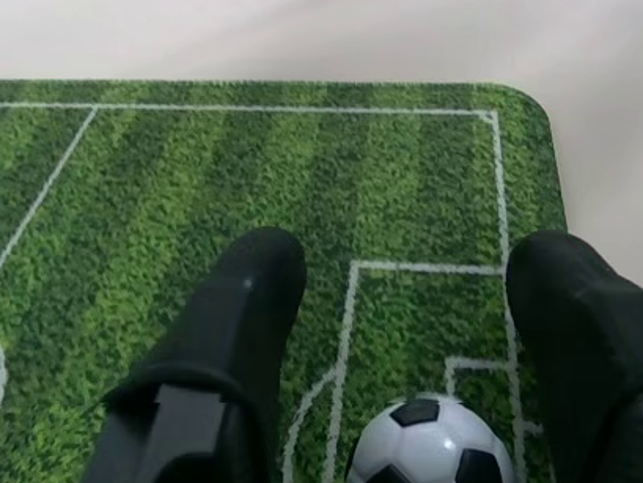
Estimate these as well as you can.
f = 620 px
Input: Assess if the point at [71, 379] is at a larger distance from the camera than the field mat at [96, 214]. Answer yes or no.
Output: no
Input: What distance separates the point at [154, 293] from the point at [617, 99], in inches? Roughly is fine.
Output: I get 5in.
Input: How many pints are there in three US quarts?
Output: There are six pints in three US quarts.
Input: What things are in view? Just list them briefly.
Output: A toy soccer ball, a soccer field mat, a white surface and my gripper fingers
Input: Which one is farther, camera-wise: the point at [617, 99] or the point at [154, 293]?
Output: The point at [617, 99], I'd say.
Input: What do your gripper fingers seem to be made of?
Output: They seem to be made of black plastic or rubber.
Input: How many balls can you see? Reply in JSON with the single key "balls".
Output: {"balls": 1}
